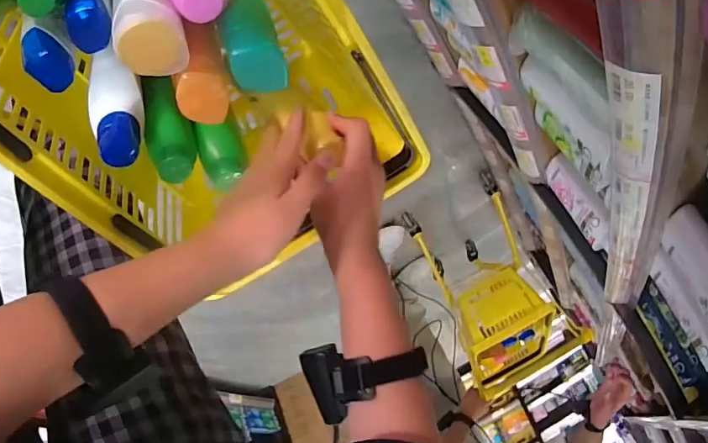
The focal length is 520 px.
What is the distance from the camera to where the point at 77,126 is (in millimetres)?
417

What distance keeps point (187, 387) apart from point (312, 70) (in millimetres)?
389

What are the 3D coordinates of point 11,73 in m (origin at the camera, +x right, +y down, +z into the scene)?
(-0.288, -0.126, 0.356)

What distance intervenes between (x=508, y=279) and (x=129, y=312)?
1.536m

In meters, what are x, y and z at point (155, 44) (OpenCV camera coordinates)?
(-0.133, -0.122, 0.319)

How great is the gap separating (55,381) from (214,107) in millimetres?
229

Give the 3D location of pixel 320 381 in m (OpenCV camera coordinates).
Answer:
(-0.025, 0.138, 0.432)

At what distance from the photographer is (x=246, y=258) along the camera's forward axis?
317mm

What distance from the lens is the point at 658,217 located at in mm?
442

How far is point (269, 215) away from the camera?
12.93 inches

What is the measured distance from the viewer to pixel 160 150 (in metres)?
0.411

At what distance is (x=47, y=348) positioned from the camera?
23.2 centimetres

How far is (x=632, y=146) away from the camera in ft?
1.125

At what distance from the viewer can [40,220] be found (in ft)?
1.526

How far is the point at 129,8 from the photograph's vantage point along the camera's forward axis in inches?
12.06
